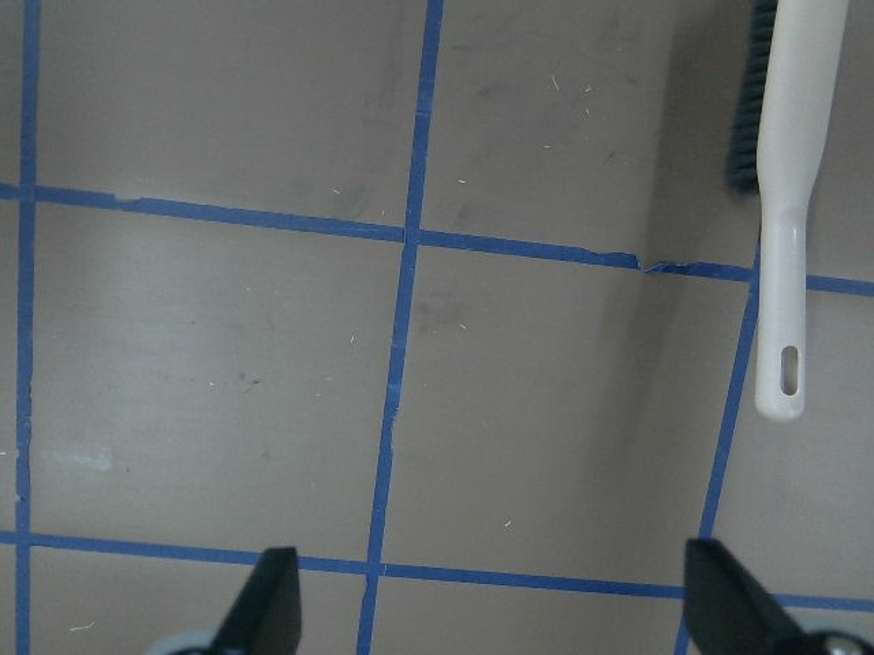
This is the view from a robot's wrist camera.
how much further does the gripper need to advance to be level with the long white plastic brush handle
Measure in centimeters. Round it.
21 cm
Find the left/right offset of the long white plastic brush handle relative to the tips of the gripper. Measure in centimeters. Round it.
right 19 cm
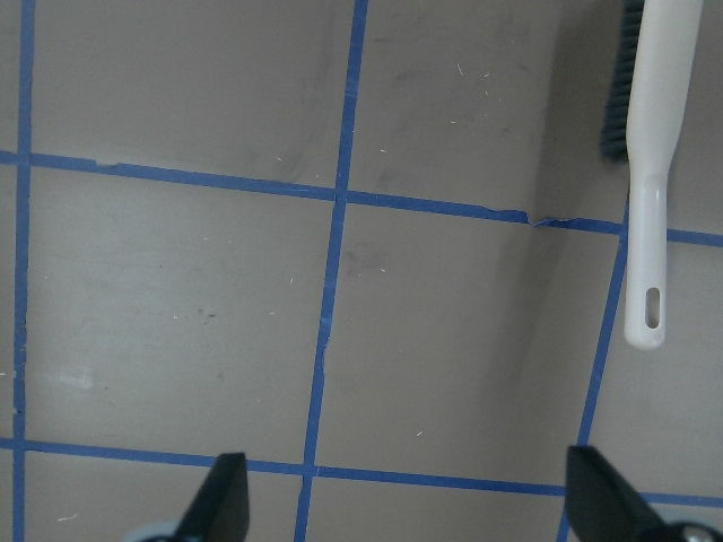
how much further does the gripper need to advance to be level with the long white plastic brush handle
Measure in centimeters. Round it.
21 cm
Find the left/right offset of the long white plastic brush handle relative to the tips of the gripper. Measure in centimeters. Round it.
right 19 cm
